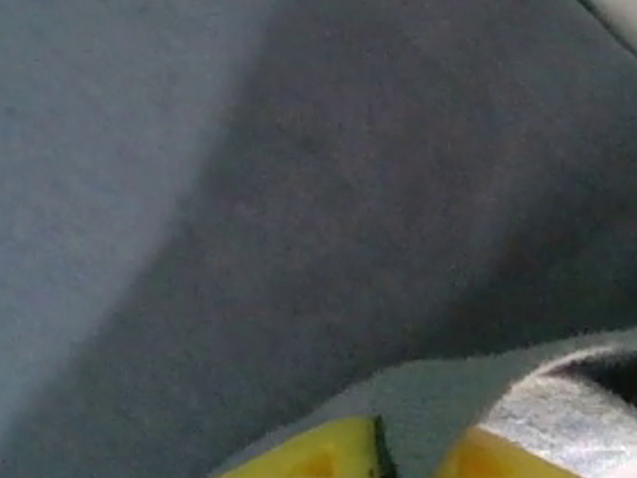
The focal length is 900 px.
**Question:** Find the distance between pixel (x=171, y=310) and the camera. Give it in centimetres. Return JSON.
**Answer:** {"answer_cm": 19.2}

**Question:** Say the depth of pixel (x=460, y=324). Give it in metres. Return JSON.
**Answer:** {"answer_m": 0.170}

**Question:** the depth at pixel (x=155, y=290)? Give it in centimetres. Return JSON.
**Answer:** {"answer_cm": 19.0}

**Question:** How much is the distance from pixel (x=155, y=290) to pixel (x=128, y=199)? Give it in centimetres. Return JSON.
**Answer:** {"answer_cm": 2.1}

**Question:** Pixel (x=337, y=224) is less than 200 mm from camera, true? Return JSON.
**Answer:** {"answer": true}

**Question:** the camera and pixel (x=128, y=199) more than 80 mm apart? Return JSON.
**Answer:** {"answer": true}

